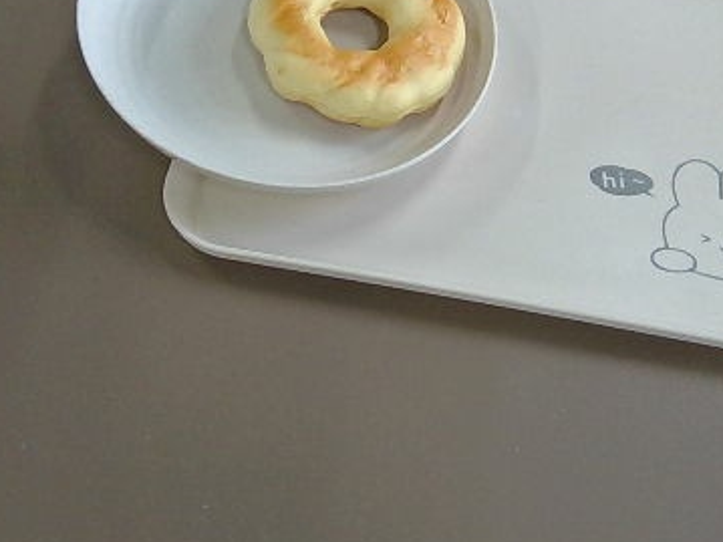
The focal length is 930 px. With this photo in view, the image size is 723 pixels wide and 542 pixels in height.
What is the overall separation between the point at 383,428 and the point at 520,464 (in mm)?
55

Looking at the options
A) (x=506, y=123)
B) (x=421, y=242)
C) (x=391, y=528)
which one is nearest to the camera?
(x=391, y=528)

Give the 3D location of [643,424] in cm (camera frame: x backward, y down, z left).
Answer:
(-37.8, 6.0, -11.1)

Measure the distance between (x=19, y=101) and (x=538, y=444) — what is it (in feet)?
0.96

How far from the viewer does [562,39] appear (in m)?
0.47

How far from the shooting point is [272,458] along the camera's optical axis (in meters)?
0.37

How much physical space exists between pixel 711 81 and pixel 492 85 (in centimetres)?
10.8

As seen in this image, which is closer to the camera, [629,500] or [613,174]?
[629,500]

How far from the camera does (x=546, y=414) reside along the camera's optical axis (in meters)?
0.38

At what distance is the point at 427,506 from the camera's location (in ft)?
1.19

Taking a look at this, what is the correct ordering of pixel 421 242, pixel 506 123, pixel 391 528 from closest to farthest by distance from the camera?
pixel 391 528 → pixel 421 242 → pixel 506 123

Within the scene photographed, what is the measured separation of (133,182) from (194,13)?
0.10m

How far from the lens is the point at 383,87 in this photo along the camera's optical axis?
418 mm

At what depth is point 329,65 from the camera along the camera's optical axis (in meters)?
0.42

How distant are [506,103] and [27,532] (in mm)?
284

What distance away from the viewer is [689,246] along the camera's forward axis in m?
0.41

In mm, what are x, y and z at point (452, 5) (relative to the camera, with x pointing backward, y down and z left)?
(-448, -130, -44)

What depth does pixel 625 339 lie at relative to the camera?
1.298ft

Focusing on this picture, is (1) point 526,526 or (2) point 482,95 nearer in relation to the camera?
(1) point 526,526

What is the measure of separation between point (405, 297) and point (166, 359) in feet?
0.34

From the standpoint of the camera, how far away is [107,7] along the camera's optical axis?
1.423 feet

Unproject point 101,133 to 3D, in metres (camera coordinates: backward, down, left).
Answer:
(-0.442, -0.066, 0.125)
